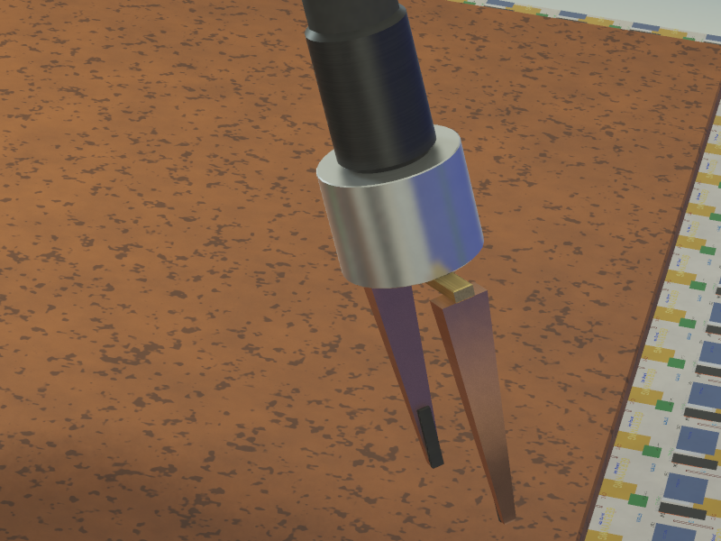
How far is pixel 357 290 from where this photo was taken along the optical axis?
2.088m

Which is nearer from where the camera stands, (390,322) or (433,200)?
(433,200)

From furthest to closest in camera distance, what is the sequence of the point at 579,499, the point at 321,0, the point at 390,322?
1. the point at 579,499
2. the point at 390,322
3. the point at 321,0

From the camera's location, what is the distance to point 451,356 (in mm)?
1187

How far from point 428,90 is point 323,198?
1318 mm

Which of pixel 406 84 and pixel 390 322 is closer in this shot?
pixel 406 84

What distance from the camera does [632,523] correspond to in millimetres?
3695

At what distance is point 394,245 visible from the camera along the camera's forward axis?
1.175 meters

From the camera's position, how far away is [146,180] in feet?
7.365

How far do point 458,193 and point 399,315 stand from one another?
9.9 centimetres

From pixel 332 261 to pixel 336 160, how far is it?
0.935 m

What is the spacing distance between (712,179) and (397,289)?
3.664 m

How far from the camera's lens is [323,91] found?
1.169m

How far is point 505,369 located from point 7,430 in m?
0.377

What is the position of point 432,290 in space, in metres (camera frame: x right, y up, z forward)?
(0.055, -0.016, 2.102)

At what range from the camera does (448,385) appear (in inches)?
77.02

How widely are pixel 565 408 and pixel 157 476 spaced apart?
0.317 metres

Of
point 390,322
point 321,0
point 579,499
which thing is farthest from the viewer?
point 579,499

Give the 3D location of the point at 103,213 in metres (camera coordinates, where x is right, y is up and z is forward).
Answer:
(-0.204, 0.045, 2.176)

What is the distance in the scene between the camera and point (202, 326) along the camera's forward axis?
2.005 metres

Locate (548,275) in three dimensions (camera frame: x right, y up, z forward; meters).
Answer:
(0.147, -0.004, 2.149)

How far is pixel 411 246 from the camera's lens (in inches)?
46.27

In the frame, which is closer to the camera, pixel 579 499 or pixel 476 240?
pixel 476 240
